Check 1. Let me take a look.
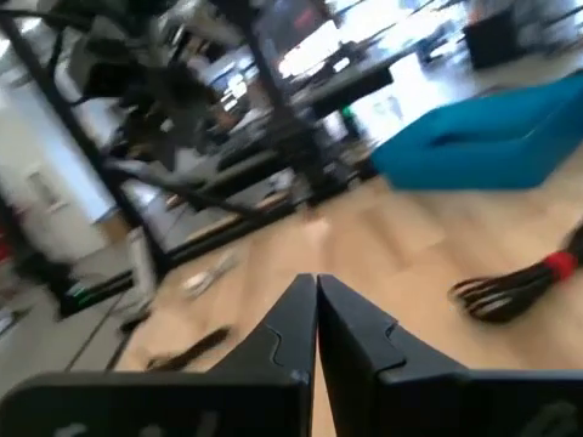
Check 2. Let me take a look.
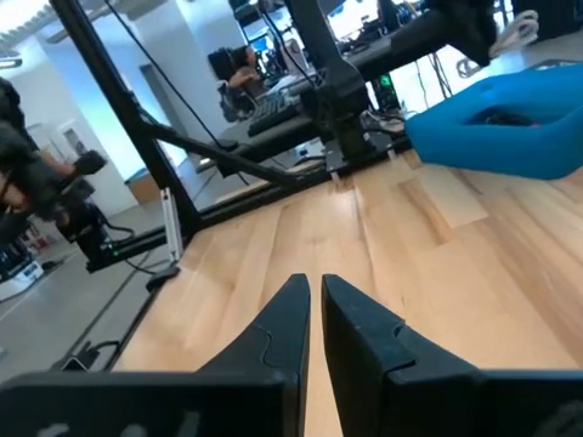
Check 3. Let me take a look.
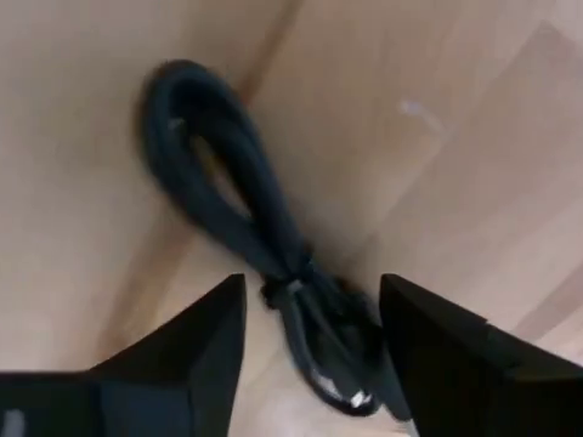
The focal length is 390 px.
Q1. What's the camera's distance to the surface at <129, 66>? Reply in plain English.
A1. It's 70 millimetres away.

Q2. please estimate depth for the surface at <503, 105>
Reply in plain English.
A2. Approximately 89 millimetres.

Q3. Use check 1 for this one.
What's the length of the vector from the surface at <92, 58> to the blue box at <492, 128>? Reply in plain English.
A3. Straight line: 568 millimetres.

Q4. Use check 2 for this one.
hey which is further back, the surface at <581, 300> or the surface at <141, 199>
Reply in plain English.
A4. That would be the surface at <141, 199>.

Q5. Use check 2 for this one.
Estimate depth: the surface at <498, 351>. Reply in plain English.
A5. It's roughly 275 millimetres from the lens.

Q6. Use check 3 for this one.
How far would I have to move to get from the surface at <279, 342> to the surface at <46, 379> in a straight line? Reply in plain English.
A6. About 89 millimetres, straight-line.

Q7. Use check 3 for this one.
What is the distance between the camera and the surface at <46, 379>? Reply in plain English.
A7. It's 34 millimetres away.

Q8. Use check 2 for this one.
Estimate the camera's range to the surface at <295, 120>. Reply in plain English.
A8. It's 1053 millimetres away.

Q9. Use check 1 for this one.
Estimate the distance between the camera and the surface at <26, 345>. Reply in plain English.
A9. About 3068 millimetres.

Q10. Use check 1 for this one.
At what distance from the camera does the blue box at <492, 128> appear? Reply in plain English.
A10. 627 millimetres or so.

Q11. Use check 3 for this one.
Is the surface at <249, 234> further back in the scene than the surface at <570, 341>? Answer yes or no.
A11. No.

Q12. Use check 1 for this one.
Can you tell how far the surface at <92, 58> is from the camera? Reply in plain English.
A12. About 362 millimetres from the camera.

